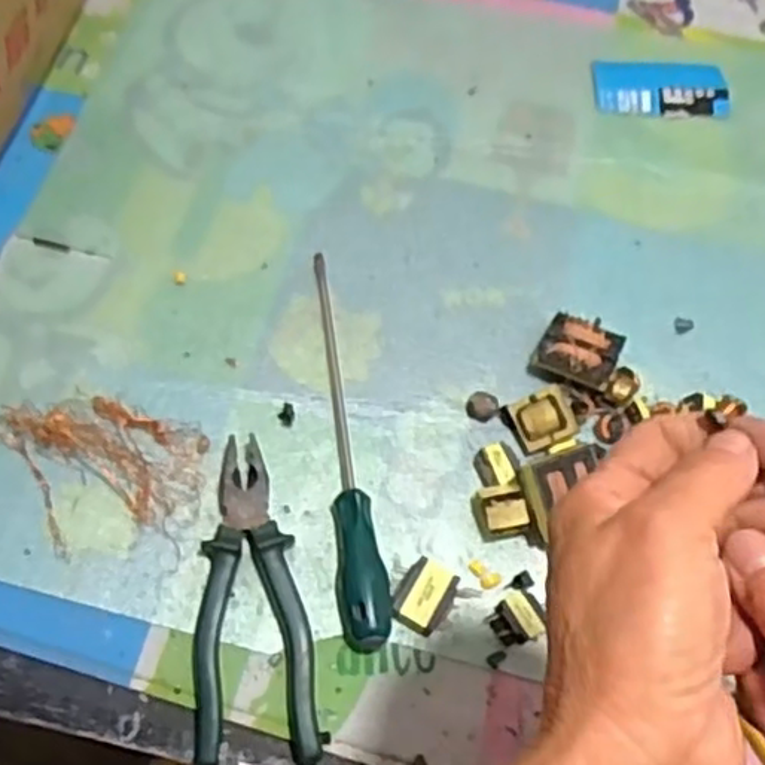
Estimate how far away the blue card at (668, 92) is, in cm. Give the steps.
Opposite edges: (592, 87), (729, 91)
Physical span across the line of sight ≈ 11.4 cm
Span in pixels = √((729 - 592)² + (91 - 87)²) = 137 px
Focal length ≈ 870 px
Depth = focal length · physical span / span in pixels = 870 · 11.4 / 137 = 72.4 cm
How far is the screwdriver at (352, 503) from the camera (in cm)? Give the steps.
Opposite edges: (322, 254), (350, 647)
Physical span across the line of sight ≈ 26.2 cm
Span in pixels = √((350 - 322)² + (647 - 254)²) = 394 px
Depth = focal length · physical span / span in pixels = 870 · 26.2 / 394 = 57.9 cm
